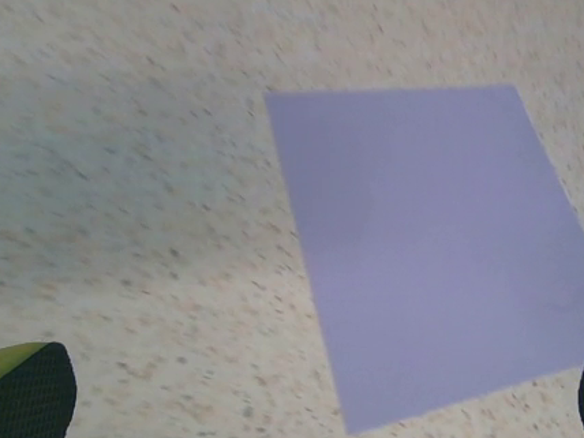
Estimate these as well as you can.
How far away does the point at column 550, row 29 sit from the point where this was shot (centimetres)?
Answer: 43
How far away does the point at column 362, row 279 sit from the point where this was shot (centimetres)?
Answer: 29
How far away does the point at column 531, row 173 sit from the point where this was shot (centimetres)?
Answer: 36
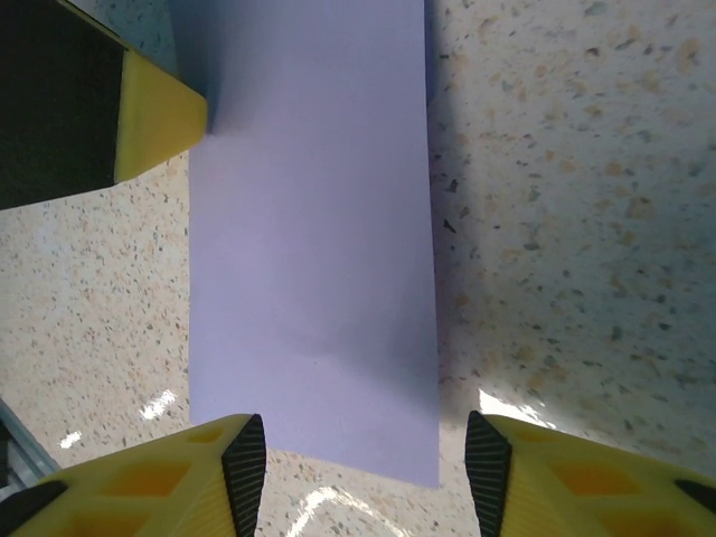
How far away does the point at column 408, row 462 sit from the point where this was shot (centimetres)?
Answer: 13
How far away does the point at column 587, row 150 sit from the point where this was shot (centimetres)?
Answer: 9
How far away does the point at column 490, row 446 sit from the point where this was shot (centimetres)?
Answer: 8
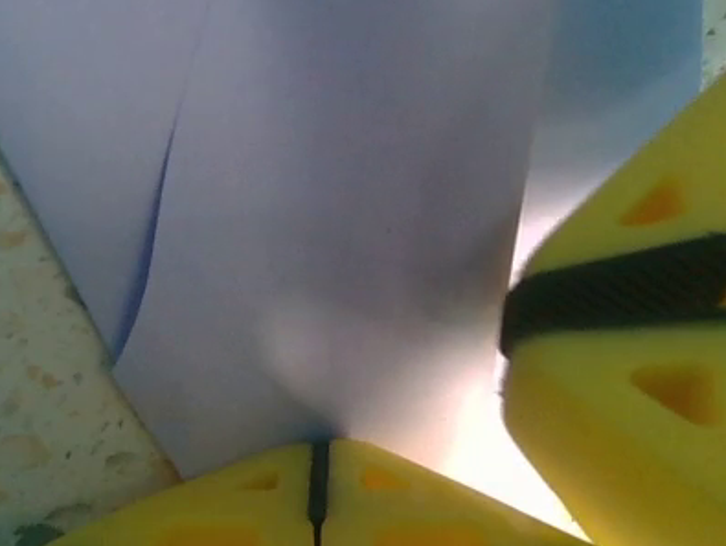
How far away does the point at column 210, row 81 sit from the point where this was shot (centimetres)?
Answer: 7
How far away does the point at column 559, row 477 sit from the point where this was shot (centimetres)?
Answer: 7
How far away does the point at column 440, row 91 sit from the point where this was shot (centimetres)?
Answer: 9
